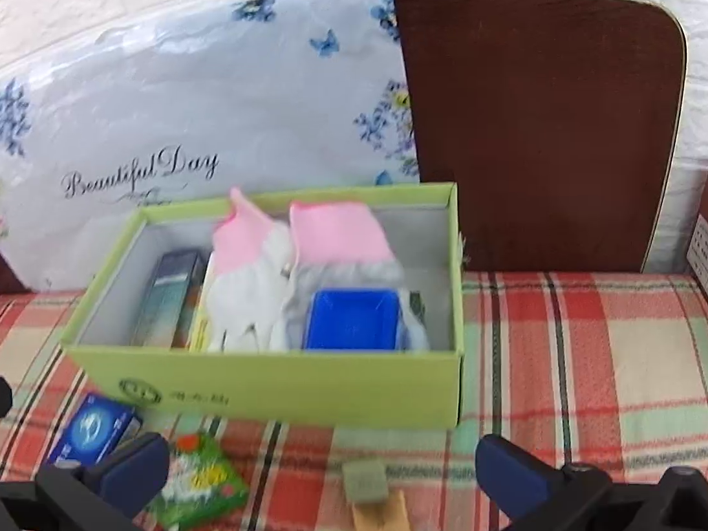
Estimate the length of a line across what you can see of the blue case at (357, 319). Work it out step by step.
Physical size ≈ 5.7 cm
Endpoints: (308, 319), (401, 319)
Size in pixels = 401 - 308 = 93 px
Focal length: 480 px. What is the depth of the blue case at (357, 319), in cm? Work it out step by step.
Distance from the camera = focal length × physical size / size in pixels = 480 × 5.7 / 93 = 29.4 cm
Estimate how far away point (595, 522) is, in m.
0.073
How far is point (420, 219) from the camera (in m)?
0.367
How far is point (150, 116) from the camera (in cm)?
34.2
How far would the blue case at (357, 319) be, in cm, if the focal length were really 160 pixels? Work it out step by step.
Distance from the camera = focal length × physical size / size in pixels = 160 × 5.7 / 93 = 9.8 cm
